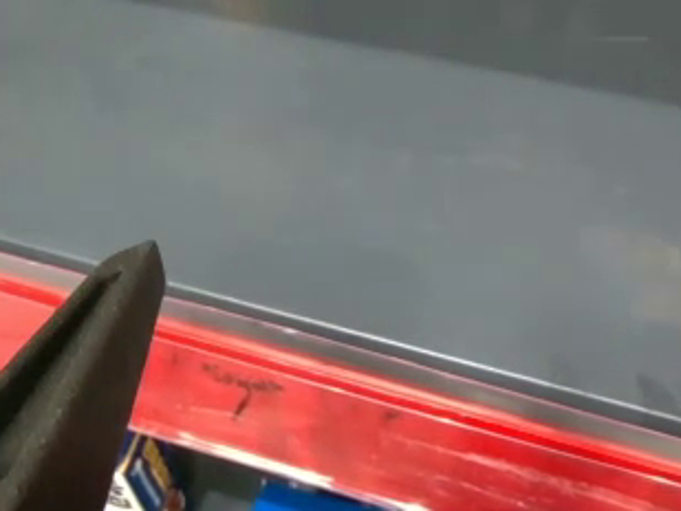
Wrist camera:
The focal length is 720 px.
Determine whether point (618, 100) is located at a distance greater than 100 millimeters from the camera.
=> Yes.
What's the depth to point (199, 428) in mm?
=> 212
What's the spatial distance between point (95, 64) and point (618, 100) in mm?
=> 192
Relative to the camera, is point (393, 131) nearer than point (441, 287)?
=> No.
